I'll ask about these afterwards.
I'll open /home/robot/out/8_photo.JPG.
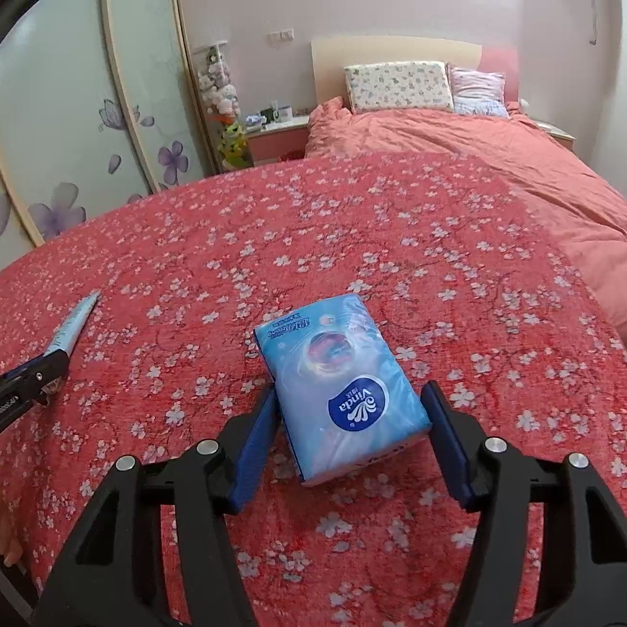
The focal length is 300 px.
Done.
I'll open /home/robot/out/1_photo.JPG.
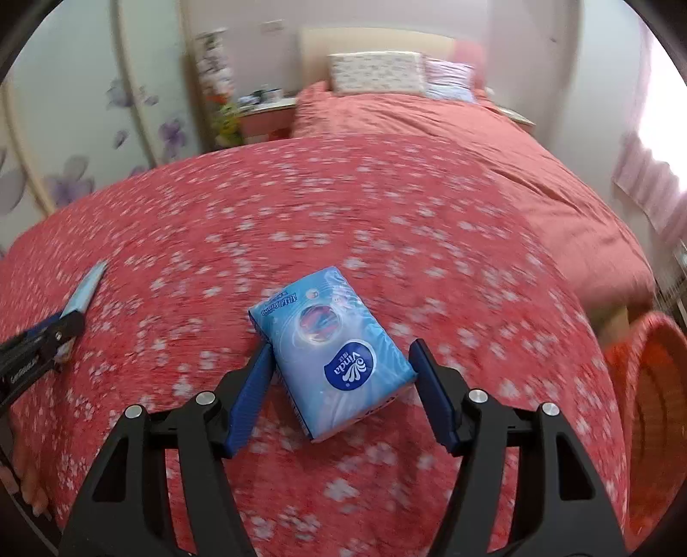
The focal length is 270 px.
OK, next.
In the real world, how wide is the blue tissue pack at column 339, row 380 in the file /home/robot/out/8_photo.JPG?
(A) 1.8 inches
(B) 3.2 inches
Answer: (A) 1.8 inches
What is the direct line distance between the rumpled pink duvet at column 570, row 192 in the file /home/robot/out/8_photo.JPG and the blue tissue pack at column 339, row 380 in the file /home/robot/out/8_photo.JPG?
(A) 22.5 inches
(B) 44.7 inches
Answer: (B) 44.7 inches
